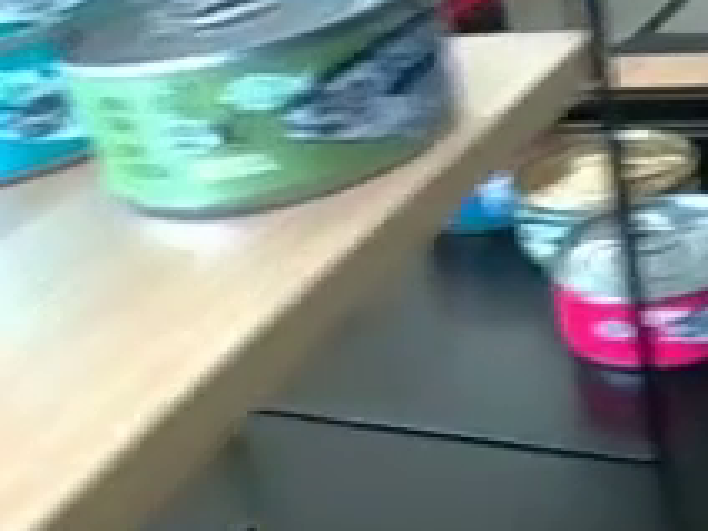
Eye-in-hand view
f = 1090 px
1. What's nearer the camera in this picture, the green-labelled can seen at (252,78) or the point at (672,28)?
the green-labelled can seen at (252,78)
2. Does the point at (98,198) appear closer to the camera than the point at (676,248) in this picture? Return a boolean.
true
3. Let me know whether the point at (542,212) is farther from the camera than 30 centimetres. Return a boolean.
true
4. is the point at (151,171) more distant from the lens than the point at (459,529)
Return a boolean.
false
